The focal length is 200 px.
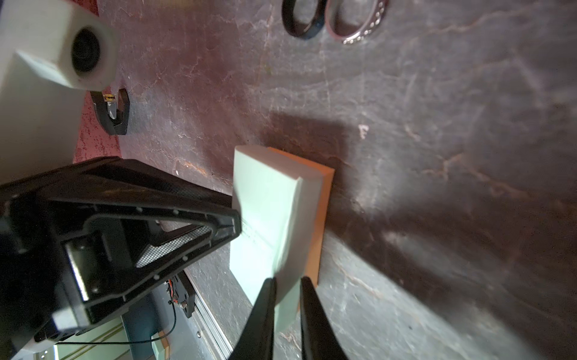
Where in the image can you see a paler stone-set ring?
(356,21)

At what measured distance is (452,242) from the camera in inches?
2.99

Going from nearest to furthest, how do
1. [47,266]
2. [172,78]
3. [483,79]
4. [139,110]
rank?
[483,79]
[47,266]
[172,78]
[139,110]

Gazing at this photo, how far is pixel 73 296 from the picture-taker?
8.8cm

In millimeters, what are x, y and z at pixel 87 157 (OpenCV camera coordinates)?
(-455, -40, 466)

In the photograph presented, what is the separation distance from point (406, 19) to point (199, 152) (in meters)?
0.188

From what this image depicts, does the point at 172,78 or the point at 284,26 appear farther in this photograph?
the point at 172,78

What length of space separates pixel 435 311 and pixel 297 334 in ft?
0.348

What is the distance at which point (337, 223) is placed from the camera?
0.109m

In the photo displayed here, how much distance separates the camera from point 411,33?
0.072 m

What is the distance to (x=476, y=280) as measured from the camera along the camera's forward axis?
0.073 metres

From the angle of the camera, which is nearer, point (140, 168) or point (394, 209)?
point (394, 209)

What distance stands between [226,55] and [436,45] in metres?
0.127

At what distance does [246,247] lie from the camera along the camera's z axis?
112 mm

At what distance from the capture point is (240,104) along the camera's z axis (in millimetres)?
145

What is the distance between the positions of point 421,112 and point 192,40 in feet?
0.599

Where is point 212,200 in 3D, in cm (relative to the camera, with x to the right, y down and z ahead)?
(-4.5, 1.5, 12.8)

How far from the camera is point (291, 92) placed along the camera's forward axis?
11.2cm
